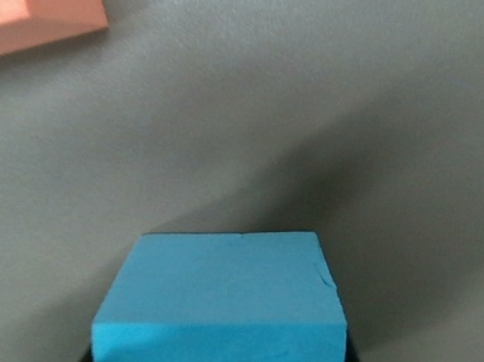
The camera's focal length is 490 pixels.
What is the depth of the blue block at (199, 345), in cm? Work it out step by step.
Actual size ≈ 6.0 cm
Edge pixels: (92, 345), (344, 345)
Size in the image = 344 − 92 = 252 px
Depth = focal length × actual size ÷ size in the image = 490 × 6.0 ÷ 252 = 11.7 cm
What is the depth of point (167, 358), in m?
0.117
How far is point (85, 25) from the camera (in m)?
0.136
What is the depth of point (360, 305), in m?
0.179
